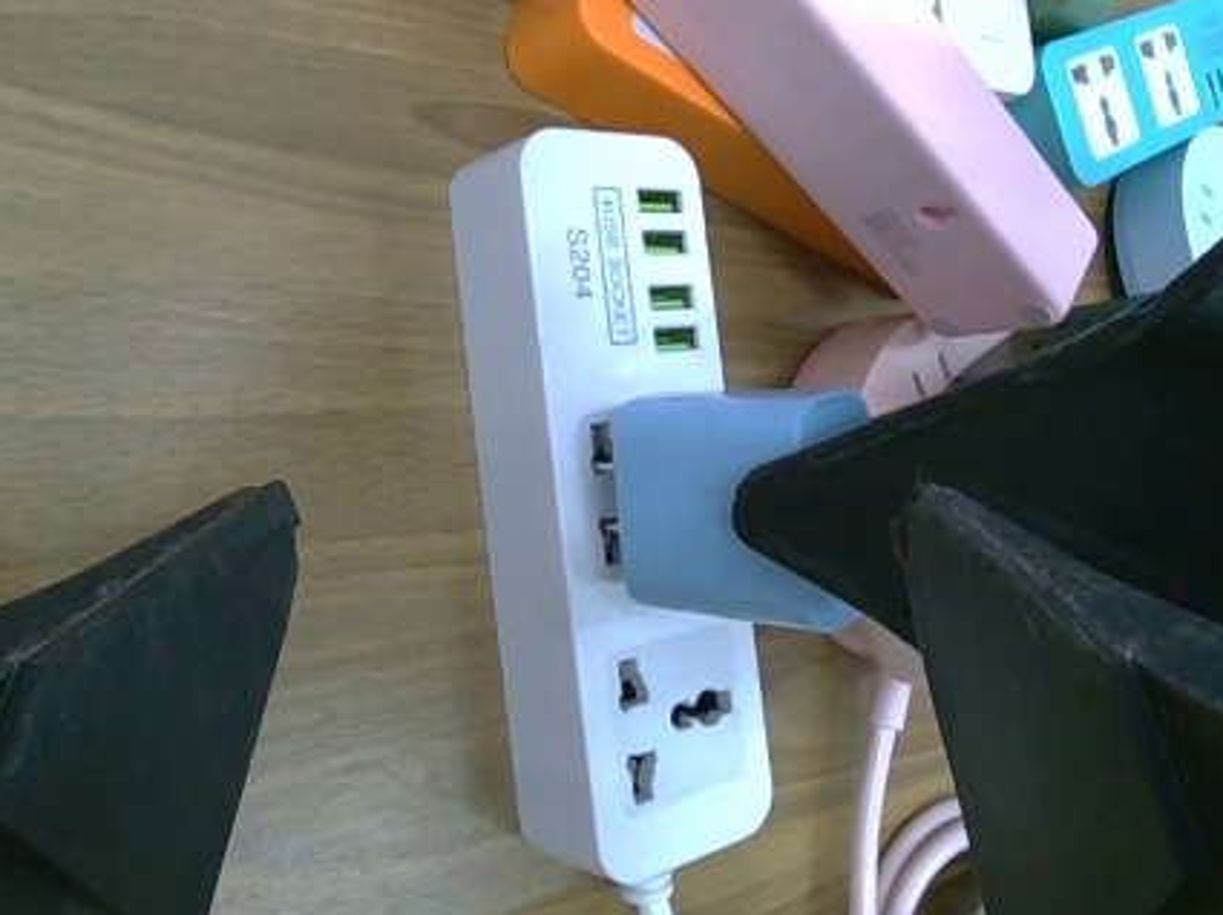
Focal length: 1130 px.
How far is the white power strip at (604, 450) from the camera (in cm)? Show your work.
Physical size: about 15.7 cm
Edge pixels: (567, 130), (654, 879)
Size in the image = sqrt((654 - 567)^2 + (879 - 130)^2) = 754 px
Distance = focal length * physical size / size in the image = 1130 * 15.7 / 754 = 23.5 cm
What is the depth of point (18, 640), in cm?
9.3
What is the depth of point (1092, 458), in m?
0.16
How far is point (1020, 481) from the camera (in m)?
0.17
